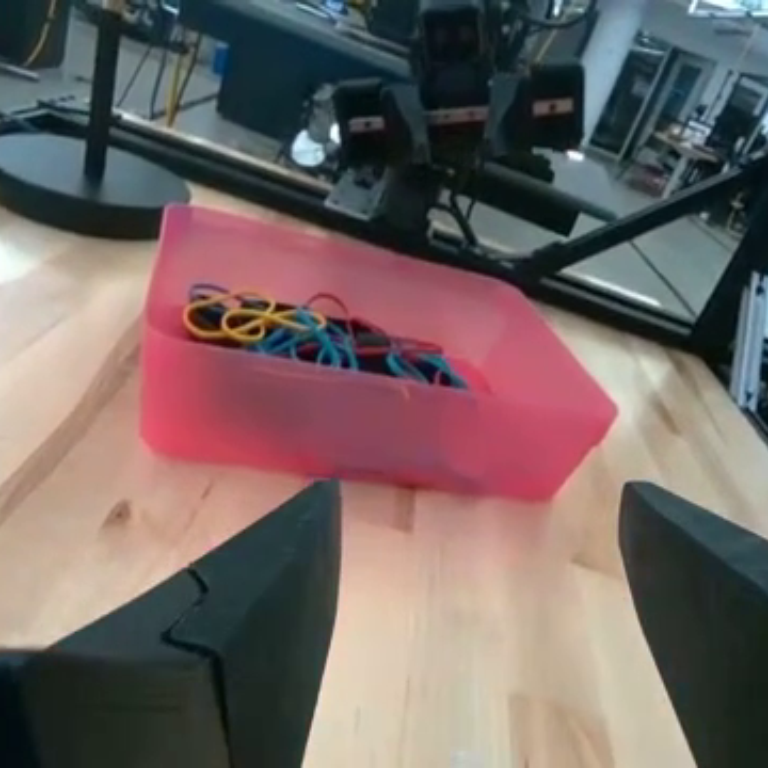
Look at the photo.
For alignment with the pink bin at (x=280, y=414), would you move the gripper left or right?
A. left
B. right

A

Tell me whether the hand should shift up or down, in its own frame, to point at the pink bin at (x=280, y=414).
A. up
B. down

B

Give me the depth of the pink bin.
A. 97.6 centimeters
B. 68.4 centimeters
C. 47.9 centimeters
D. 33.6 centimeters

D

